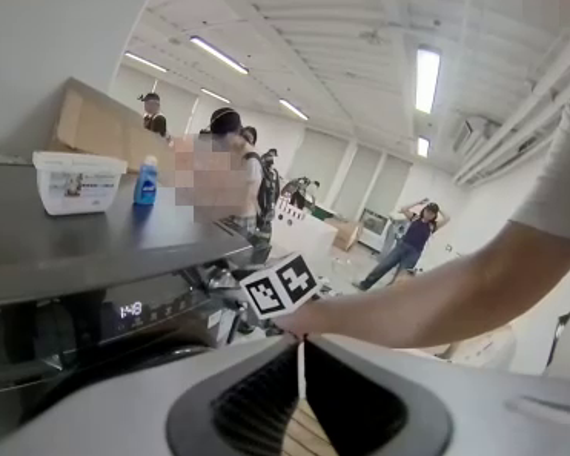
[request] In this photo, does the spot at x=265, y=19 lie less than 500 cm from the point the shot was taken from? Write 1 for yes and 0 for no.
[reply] 1
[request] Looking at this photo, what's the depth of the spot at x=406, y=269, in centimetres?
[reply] It's 274.2 cm away.
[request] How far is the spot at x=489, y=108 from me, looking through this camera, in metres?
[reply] Close to 1.948 m.
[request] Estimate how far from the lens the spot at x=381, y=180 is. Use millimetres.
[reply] 4444 mm.
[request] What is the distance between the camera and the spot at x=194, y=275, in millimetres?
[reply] 380 mm or so.
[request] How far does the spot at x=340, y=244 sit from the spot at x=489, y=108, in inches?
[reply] I'd say 137.1 in.
